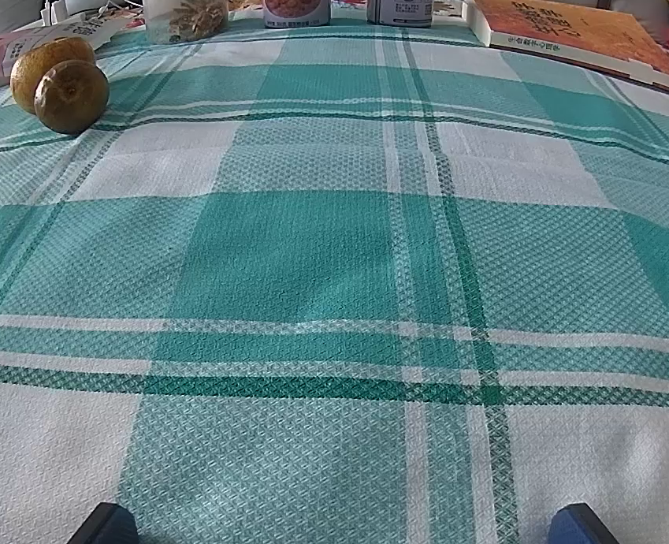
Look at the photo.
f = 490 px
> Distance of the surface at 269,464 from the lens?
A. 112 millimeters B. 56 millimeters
A
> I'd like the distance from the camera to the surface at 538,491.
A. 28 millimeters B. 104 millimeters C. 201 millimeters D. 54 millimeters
B
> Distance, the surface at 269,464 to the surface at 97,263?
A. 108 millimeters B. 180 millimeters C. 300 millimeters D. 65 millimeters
A
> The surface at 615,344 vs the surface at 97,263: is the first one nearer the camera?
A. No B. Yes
B
